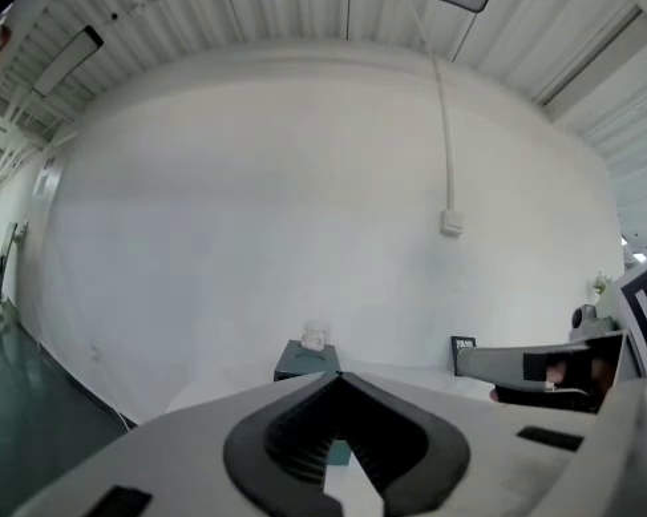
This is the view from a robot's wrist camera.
(1) Give me the depth of point x=373, y=261.
Solution: 70.5 cm
(2) How far from point x=513, y=262 is the box at x=307, y=362?
Solution: 95.1 cm
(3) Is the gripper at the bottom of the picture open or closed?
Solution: The gripper's dark fingers meet at the tip, so it looks closed.
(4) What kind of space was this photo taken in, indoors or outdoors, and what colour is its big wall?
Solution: Indoors, with a white wall
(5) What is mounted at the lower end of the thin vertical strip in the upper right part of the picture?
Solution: It is a small white box fixed to the wall, like an electrical outlet box.
(6) How far is the box at x=307, y=362 from me, looking through this camera?
Solution: 45.0 cm
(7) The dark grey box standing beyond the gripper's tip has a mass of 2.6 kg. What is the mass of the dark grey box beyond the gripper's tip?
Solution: 2.6 kg
